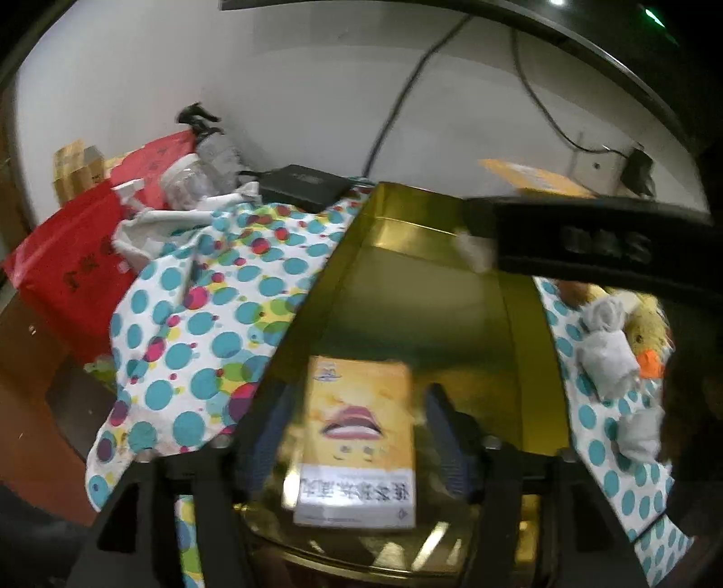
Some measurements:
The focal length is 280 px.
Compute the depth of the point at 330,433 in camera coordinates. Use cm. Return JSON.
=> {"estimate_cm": 11.6}
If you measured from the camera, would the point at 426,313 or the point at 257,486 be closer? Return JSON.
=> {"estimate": "point at 257,486"}
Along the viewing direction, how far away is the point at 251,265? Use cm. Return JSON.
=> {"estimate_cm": 25.3}
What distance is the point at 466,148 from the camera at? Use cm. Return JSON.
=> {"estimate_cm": 32.4}
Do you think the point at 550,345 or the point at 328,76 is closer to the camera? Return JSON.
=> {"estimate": "point at 550,345"}
